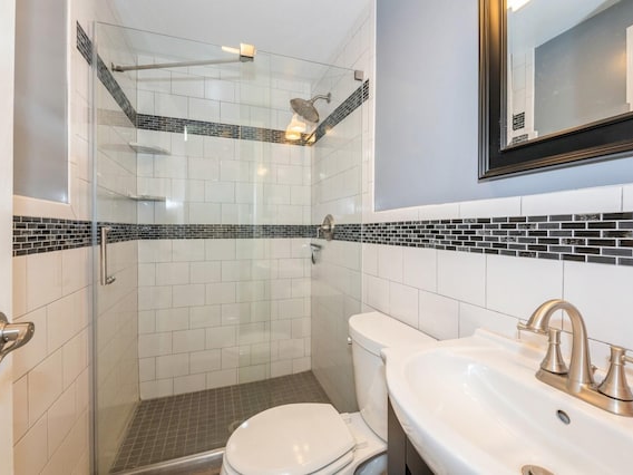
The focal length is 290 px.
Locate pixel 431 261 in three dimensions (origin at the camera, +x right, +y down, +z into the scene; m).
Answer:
(0.45, 0.09, 1.10)

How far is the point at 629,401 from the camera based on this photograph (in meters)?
0.51

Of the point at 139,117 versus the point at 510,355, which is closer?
the point at 510,355

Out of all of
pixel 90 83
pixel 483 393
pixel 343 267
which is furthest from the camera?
pixel 343 267

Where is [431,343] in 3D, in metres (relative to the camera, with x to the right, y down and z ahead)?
(0.34, 0.31, 0.81)

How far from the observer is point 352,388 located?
1.68 meters

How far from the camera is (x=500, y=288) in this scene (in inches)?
32.6

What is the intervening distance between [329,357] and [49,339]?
148 cm

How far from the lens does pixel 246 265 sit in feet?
6.52

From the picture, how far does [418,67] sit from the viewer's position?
119cm

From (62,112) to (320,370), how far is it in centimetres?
202

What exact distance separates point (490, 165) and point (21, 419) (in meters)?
1.59

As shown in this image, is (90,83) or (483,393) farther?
(90,83)

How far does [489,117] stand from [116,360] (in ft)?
6.91

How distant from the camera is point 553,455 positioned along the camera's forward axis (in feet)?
1.78

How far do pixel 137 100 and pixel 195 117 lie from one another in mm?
370

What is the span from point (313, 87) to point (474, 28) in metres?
1.33

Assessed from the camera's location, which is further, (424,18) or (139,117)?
(139,117)

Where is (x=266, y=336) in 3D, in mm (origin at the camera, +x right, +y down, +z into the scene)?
(-345, 701, 2053)

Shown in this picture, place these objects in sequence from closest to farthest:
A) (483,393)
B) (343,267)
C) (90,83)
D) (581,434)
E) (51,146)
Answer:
(581,434)
(483,393)
(51,146)
(90,83)
(343,267)

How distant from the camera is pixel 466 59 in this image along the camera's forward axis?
37.8 inches

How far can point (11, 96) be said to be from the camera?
61 centimetres

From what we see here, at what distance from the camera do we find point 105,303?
4.93ft
